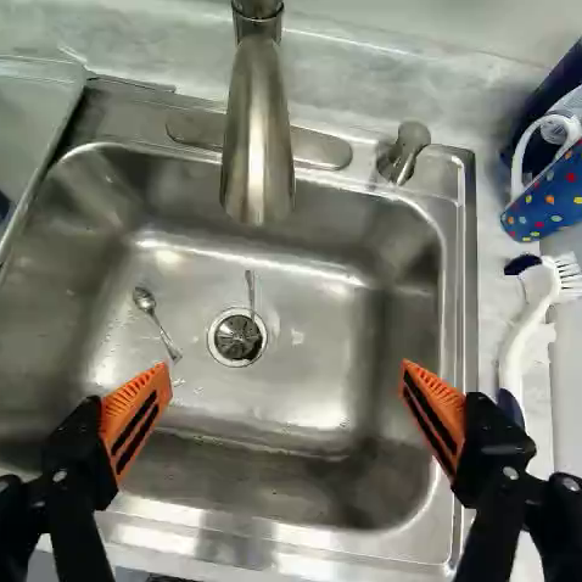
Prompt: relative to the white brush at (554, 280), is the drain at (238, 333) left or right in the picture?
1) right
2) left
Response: 2

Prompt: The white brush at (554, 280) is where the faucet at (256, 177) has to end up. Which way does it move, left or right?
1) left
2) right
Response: 2

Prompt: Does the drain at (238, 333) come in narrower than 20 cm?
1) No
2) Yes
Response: 2

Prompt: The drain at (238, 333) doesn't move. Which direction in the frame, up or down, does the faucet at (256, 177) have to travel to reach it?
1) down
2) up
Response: 1

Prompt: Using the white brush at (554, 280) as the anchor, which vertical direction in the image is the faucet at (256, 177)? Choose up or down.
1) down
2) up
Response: 2

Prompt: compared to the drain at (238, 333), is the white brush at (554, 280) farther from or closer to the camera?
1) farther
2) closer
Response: 2

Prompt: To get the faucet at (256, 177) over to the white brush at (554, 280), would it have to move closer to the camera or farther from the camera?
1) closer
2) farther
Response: 2

